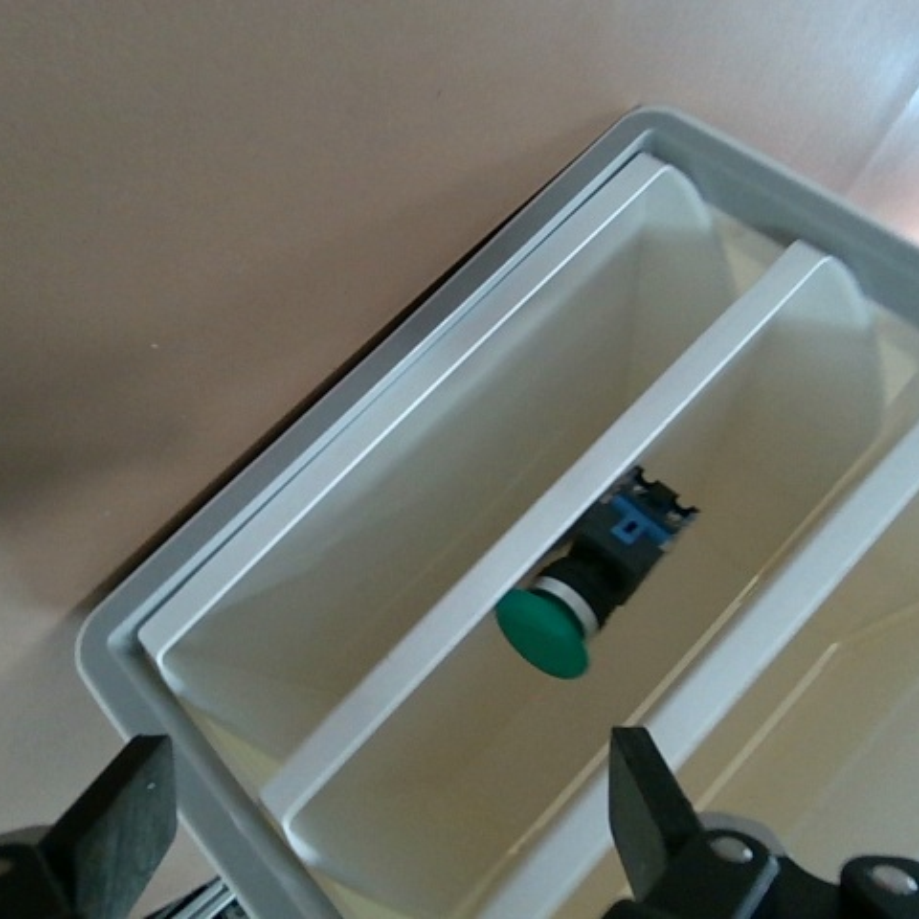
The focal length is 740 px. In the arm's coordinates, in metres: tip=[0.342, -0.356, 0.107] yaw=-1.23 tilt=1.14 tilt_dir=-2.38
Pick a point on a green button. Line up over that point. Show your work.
Green button: pixel (540, 627)
Going straight down, the gripper lands at: (123, 423)
Gap right in the picture ≈ 0.067 m
Gap up in the picture ≈ -0.083 m
Picture right, in the arm's axes = (cos(yaw), sin(yaw)) = (cos(-1.23), sin(-1.23)) = (0.334, -0.942)
Picture up, in the arm's axes = (-sin(yaw), cos(yaw)) = (0.942, 0.334)
Move = gap right × picture right + gap up × picture up = 0.067 × (0.334, -0.942) + (-0.083) × (0.942, 0.334) = (-0.056, -0.091) m
Target = tip + move = (0.342, -0.356) + (-0.056, -0.091) = (0.286, -0.447) m
Length of the move = √((-0.056)² + (-0.091)²) = 0.107 m
Lined up before the move (within 0.02 m)? 0.107 ≥ 0.02, so no
